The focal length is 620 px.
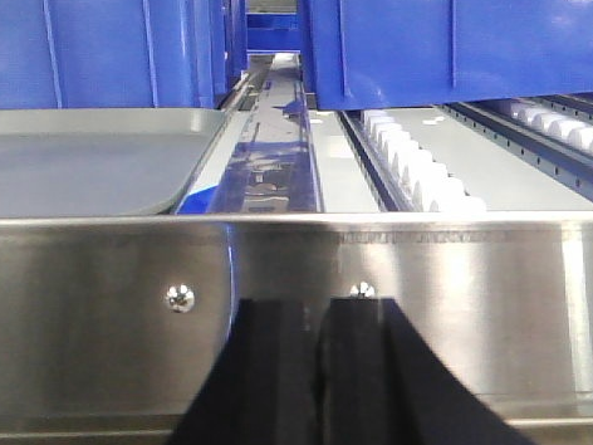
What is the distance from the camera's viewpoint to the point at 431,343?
0.197 metres

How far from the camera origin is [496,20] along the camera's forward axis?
1.786 feet

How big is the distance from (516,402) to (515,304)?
0.031m

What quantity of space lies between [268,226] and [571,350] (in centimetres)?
10.2

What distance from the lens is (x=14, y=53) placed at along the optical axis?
1.425 ft

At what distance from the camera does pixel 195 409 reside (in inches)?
3.27

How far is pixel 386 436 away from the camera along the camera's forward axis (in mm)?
80

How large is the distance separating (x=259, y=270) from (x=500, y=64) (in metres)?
0.448

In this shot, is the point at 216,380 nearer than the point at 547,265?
Yes

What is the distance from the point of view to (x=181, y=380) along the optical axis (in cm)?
19.8

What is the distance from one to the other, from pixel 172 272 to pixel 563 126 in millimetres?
384

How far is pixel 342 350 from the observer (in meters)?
0.095

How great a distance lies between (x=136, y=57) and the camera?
17.51 inches

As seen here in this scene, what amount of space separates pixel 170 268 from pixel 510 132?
376mm

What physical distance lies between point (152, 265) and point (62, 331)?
1.37 inches

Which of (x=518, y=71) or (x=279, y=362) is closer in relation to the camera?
(x=279, y=362)

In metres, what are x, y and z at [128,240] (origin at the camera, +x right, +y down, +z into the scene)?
(-0.050, 0.005, 0.190)

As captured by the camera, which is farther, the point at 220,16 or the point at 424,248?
the point at 220,16

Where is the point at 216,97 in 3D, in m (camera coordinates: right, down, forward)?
(-0.070, -0.110, 0.539)

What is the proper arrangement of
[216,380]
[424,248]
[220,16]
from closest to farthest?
[216,380], [424,248], [220,16]

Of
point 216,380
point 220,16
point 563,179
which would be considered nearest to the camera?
point 216,380

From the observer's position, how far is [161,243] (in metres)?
0.190

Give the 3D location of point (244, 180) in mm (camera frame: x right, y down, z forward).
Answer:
(-24, -19, 283)
